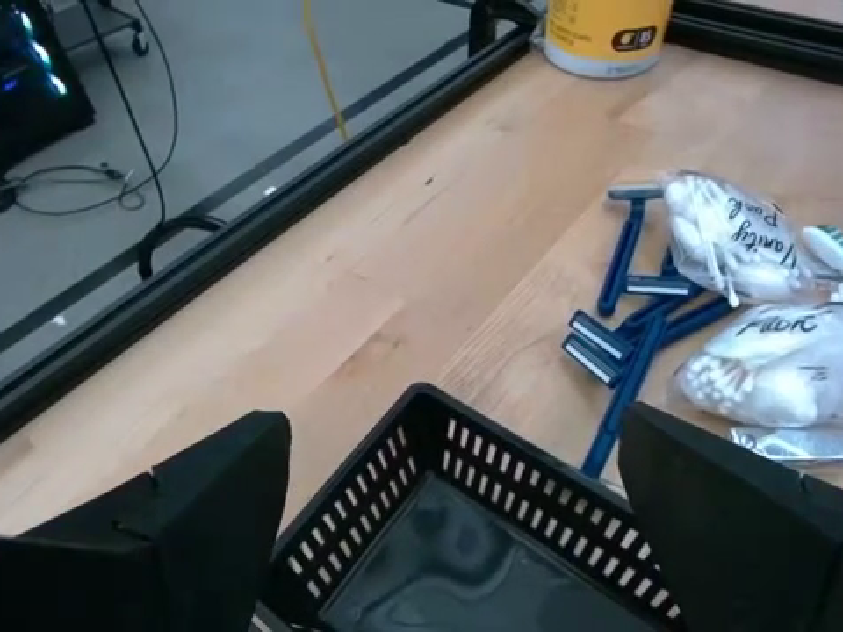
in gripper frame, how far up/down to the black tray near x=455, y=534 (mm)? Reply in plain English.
The up/down move of the end effector in its own frame that lines it up with the black tray near x=455, y=534 is 124 mm down.
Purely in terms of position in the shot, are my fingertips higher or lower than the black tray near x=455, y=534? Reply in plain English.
In the shot, the fingertips appear higher than the black tray near x=455, y=534.
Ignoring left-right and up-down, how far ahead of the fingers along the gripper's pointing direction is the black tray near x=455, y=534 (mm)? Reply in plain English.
To be level with the black tray near x=455, y=534, the gripper must still advance 114 mm.
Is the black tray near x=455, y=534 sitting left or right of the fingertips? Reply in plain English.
In the photo, the black tray near x=455, y=534 is found to the right of the gripper.
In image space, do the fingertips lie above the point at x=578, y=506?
Yes.
